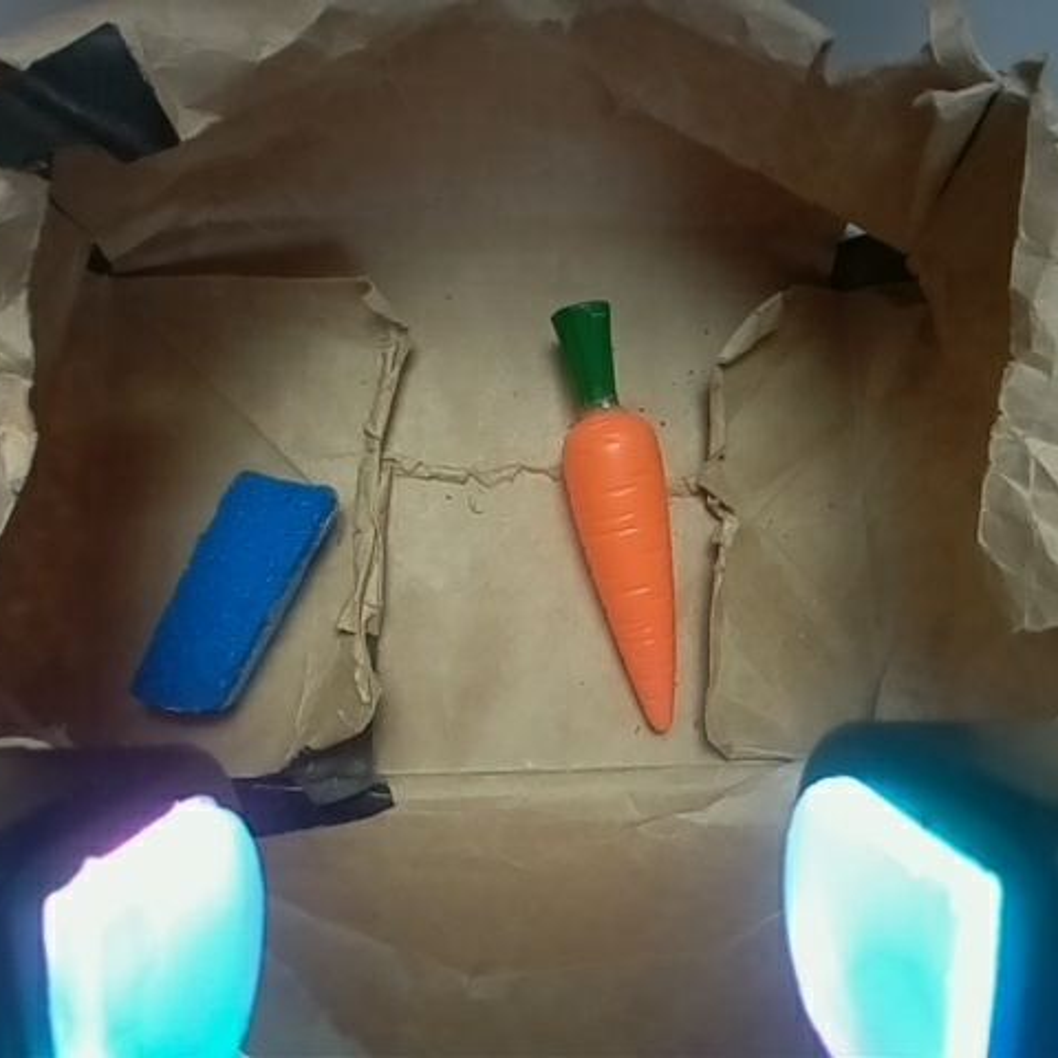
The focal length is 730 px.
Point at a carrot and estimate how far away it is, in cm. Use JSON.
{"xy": [622, 554], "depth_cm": 20.5}
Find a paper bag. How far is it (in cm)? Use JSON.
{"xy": [490, 662], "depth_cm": 22.0}
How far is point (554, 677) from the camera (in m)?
0.220
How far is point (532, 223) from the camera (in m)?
0.226
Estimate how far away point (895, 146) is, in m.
0.148
